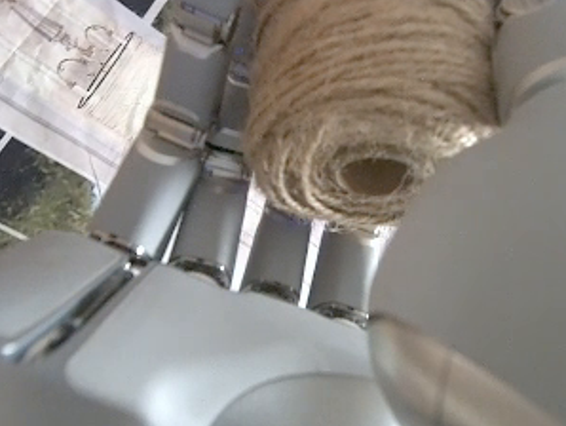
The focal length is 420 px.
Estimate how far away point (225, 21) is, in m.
0.10
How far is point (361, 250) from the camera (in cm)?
12.2
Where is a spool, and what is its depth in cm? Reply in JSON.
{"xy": [378, 16], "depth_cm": 8.3}
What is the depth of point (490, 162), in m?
0.06
